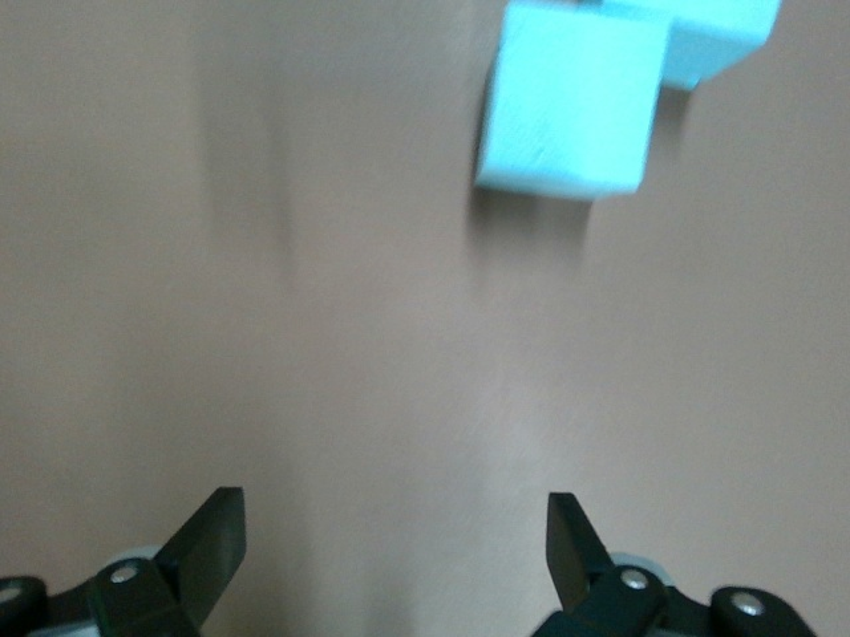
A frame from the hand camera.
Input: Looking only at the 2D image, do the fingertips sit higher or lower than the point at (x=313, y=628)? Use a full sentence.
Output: In the 2D image, the fingertips appear higher than the point at (x=313, y=628).
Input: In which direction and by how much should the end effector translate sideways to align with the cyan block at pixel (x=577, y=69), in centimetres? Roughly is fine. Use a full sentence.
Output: Lining my fingers up with the cyan block at pixel (x=577, y=69) takes a sideways move of 6 cm right.
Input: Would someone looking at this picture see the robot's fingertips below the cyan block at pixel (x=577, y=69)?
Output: Yes.
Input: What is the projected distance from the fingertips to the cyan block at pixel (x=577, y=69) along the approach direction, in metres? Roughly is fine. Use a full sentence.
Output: Measured along the approach axis, the fingertips are short of the cyan block at pixel (x=577, y=69) by 0.03 m.
